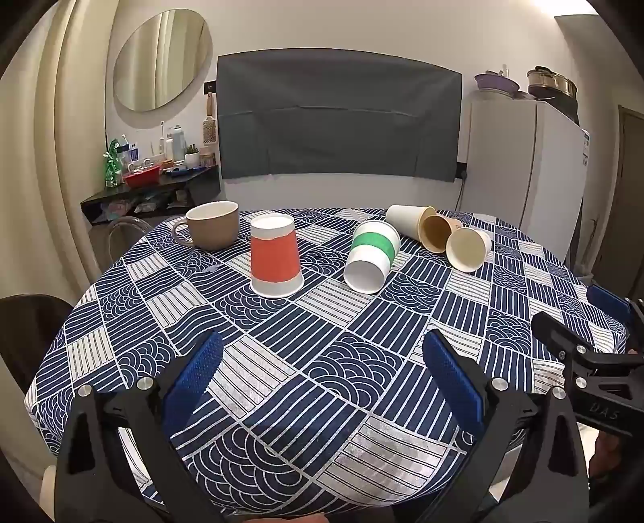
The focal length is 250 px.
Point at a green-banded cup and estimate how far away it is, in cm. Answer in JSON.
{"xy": [372, 256], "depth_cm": 29.7}
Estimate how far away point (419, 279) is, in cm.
34.9
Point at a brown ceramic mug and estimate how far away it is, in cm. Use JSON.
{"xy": [213, 229], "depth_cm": 38.6}
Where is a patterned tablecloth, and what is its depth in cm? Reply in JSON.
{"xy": [322, 362], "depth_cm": 22.4}
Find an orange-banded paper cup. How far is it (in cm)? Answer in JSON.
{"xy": [276, 258], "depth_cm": 29.1}
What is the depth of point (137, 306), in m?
0.27
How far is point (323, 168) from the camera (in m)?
1.06
